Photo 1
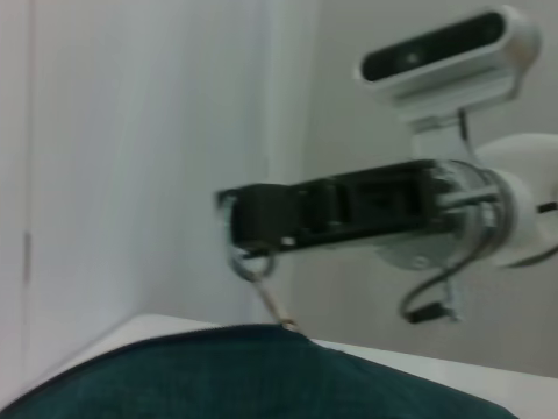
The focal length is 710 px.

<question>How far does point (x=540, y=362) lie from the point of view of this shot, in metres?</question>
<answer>It's roughly 1.46 m from the lens.</answer>
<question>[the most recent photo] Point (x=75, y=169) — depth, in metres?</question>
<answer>I'd estimate 0.64 m.</answer>
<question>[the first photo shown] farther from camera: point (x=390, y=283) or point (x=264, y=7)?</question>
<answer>Point (x=390, y=283) lies farther out.</answer>
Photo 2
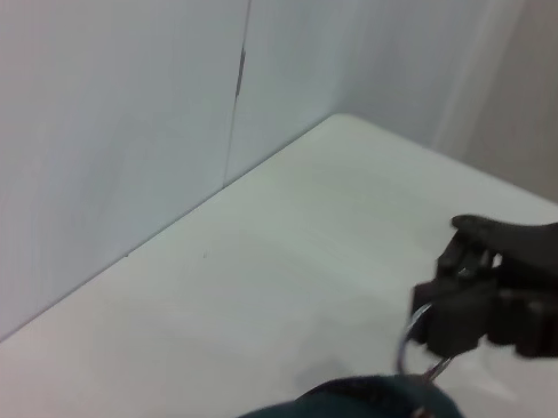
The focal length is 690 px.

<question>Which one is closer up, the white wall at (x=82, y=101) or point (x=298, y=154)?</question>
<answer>The nearer one is the white wall at (x=82, y=101).</answer>
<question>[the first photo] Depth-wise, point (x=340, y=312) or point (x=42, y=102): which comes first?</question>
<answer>point (x=42, y=102)</answer>
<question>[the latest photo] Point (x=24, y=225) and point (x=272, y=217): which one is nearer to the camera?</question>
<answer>Looks like point (x=24, y=225).</answer>
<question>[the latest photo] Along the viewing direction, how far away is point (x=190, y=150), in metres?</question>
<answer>Depth: 0.58 m.</answer>
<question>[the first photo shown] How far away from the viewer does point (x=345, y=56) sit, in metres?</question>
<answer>1.39 m.</answer>
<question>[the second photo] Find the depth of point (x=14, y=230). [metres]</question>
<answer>Approximately 0.44 m.</answer>
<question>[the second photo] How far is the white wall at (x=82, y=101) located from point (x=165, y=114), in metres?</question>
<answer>Approximately 0.09 m.</answer>
